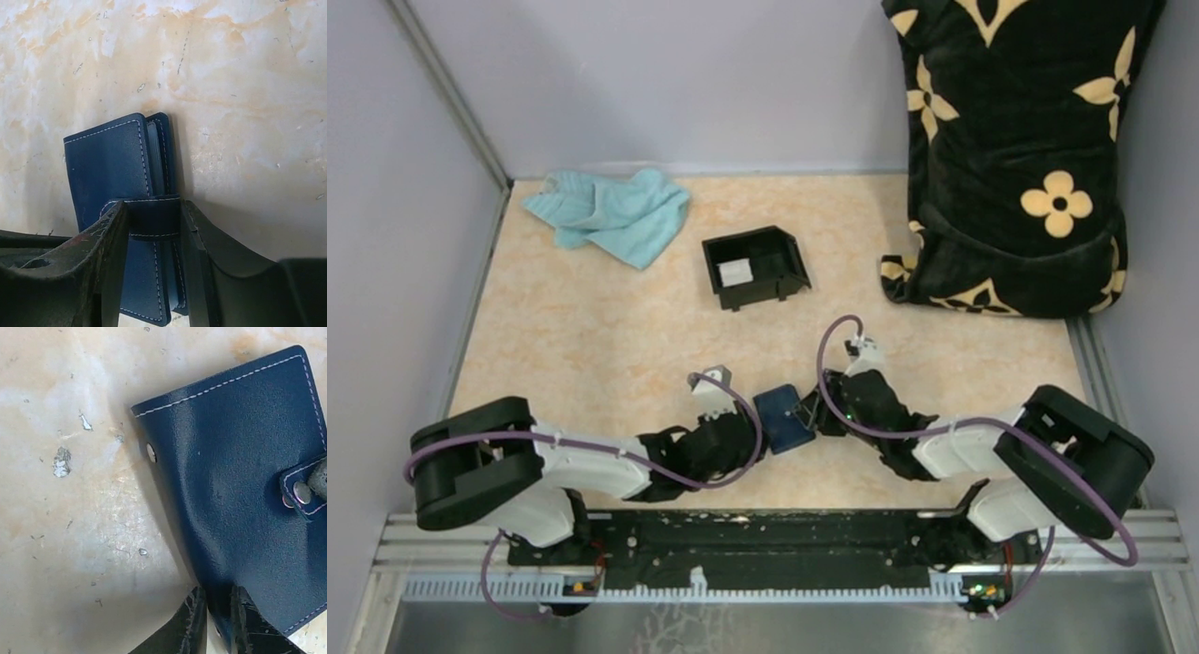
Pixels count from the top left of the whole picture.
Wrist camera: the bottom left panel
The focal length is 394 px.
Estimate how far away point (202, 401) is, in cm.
13.1
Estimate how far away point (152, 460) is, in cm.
13.5
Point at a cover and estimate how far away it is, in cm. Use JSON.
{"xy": [243, 481], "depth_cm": 14.3}
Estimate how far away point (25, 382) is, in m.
0.114
